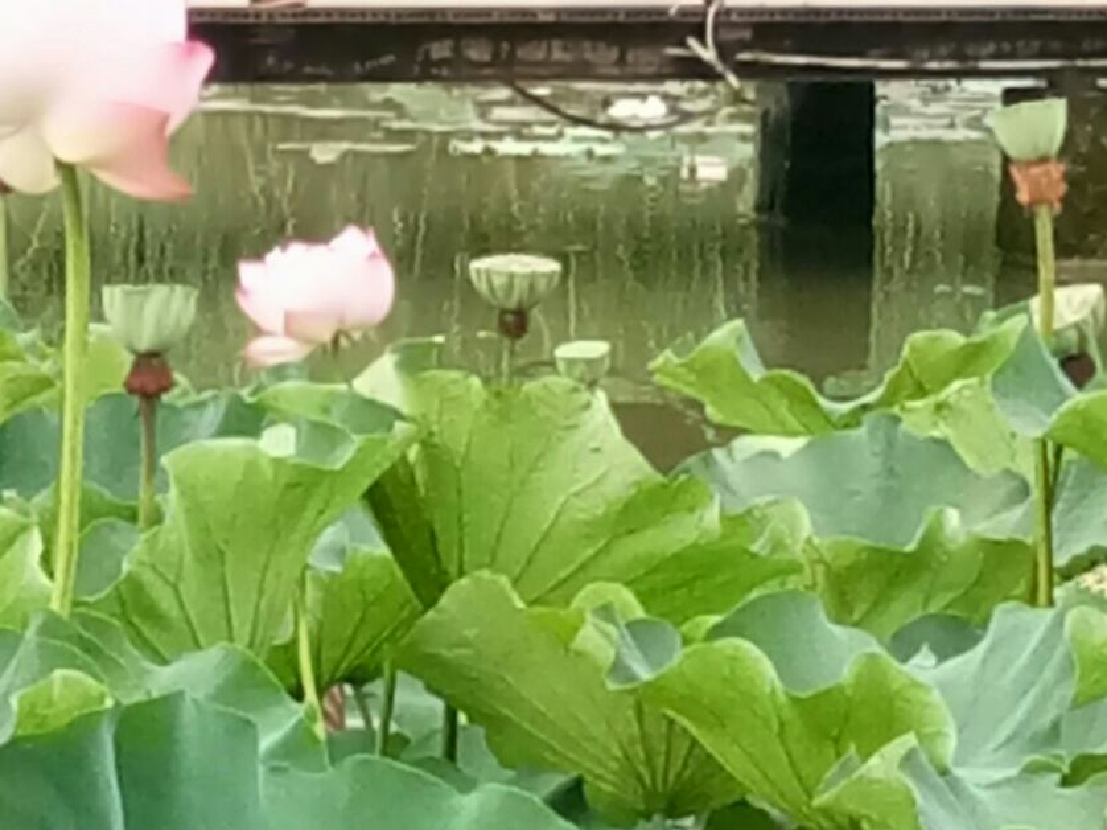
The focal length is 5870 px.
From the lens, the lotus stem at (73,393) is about 3.67 m away.
